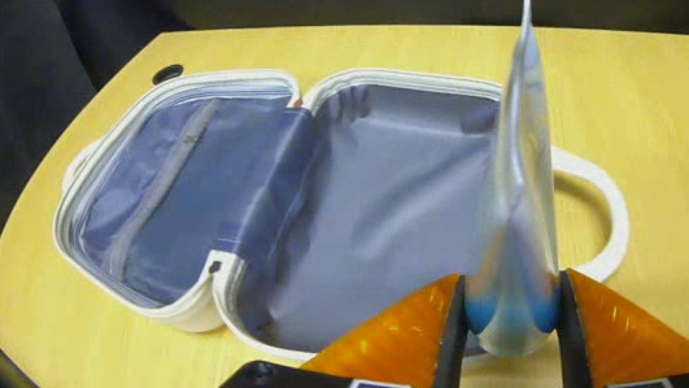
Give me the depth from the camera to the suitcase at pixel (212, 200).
Roughly 13.4 in.
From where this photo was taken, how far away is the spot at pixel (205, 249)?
About 12.2 in.
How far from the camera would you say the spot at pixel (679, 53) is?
It's 15.2 in away.
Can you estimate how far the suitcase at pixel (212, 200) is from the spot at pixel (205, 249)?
Around 2.1 in, point to point.
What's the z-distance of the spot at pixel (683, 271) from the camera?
Close to 9.6 in.
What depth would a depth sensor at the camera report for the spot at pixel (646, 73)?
I'd say 15.1 in.
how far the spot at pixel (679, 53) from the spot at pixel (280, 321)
About 23.5 in.
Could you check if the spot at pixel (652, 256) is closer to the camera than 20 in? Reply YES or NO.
YES
